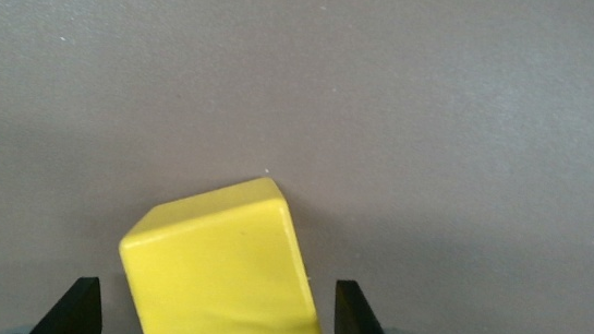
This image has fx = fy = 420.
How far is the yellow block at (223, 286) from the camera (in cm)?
11.8
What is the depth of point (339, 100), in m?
0.16
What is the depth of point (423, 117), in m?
0.17
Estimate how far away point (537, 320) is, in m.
0.17
